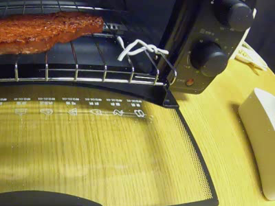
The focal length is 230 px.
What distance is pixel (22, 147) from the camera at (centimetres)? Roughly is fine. Pixel (22, 147) is at a depth of 16 centimetres.
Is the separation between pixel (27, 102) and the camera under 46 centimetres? yes
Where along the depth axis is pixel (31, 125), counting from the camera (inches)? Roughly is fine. Measured from the camera, pixel (31, 125) is 7 inches away.
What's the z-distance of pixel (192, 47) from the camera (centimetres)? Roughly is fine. Pixel (192, 47) is at a depth of 20 centimetres.
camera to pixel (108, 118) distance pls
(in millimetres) The range from the camera to pixel (108, 118) is 211 millimetres.
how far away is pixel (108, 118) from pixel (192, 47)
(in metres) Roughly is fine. As the crow flies, pixel (192, 47) to pixel (108, 118) is 0.11 metres.
